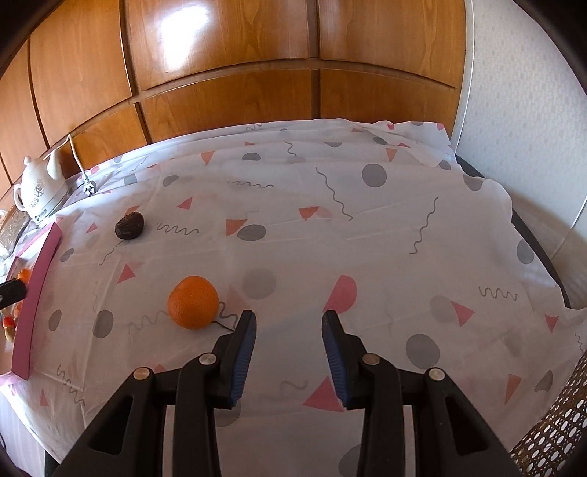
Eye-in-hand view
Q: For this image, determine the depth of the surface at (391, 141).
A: ~14.1 in
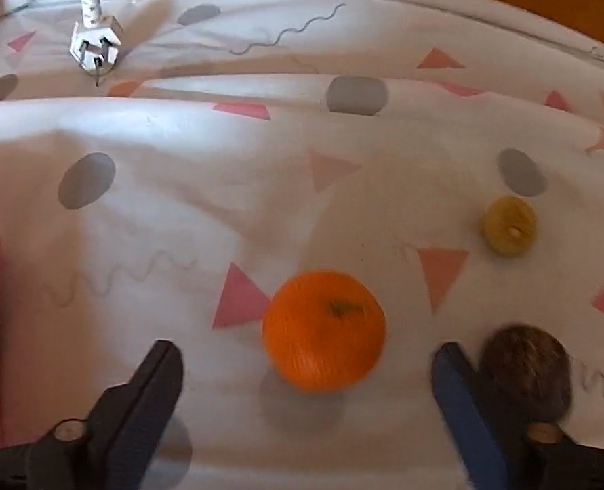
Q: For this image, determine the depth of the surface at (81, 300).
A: ~5.6 in
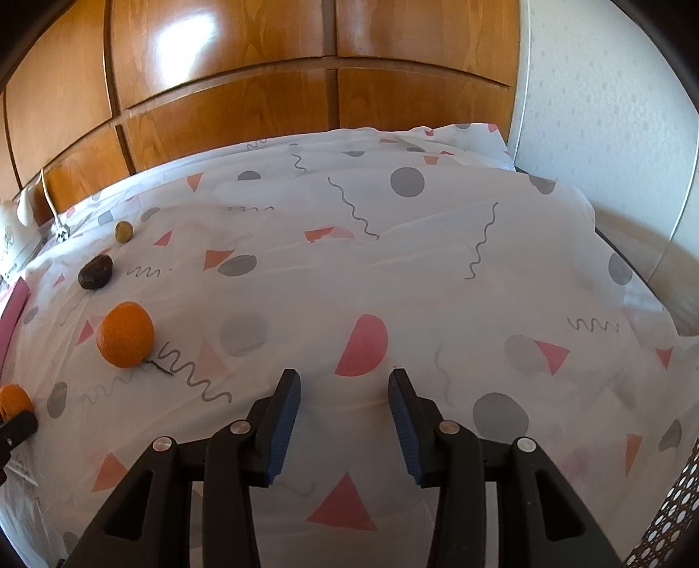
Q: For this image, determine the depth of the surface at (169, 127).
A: ~12.3 in
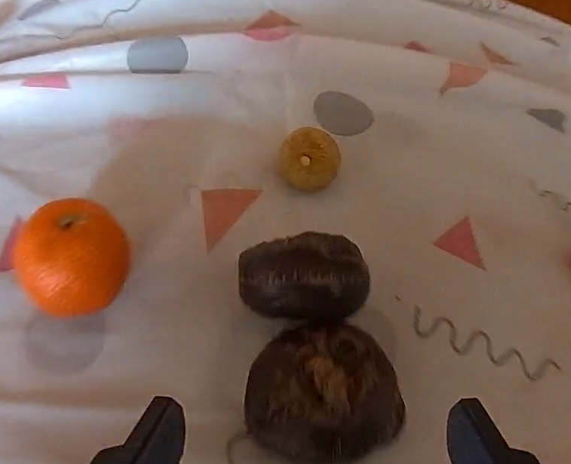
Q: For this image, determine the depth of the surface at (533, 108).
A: ~9.8 in
